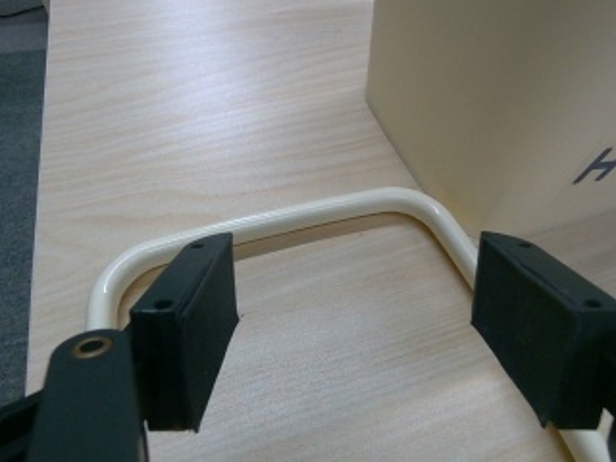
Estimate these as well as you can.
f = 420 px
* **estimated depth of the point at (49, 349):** 16.4 centimeters
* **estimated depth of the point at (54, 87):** 26.3 centimeters
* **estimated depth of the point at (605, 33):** 11.6 centimeters
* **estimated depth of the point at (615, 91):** 13.2 centimeters
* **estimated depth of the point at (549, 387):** 7.2 centimeters
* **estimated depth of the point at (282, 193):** 21.6 centimeters
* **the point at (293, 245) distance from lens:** 19.6 centimeters
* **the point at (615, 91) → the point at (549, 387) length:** 11.1 centimeters
